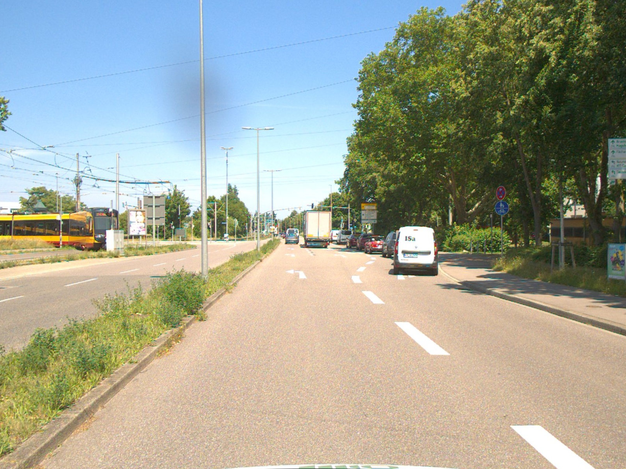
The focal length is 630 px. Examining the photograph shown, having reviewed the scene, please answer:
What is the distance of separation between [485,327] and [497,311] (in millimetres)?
2646

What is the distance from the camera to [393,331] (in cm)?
1021

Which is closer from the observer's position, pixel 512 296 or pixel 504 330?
pixel 504 330

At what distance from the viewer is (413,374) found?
703cm

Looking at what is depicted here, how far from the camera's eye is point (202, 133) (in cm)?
1792

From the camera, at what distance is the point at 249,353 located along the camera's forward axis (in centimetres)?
817

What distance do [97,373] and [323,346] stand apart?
3494 millimetres

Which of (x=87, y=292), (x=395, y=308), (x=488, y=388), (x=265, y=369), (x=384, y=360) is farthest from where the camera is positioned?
(x=87, y=292)

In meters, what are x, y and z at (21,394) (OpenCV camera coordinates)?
(-2.50, 1.31, 5.44)

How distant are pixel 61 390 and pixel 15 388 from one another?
42.5 inches

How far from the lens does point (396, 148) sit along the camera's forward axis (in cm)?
5011

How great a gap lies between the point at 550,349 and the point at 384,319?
11.3 ft

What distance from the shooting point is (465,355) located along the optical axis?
8.24 m

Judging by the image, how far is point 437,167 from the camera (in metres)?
51.7

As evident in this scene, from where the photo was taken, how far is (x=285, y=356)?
8.07m

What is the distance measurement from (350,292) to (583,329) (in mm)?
7026

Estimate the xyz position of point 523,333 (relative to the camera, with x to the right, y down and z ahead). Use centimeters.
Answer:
(338, 151, 1014)

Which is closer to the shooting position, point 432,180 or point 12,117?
point 12,117

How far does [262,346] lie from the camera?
8664mm

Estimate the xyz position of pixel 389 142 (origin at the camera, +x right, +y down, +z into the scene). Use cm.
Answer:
(621, -715, 5156)

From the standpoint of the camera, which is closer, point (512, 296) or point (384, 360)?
point (384, 360)

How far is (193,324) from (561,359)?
5644mm

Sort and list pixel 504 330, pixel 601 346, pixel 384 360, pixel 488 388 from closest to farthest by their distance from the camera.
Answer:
1. pixel 488 388
2. pixel 384 360
3. pixel 601 346
4. pixel 504 330
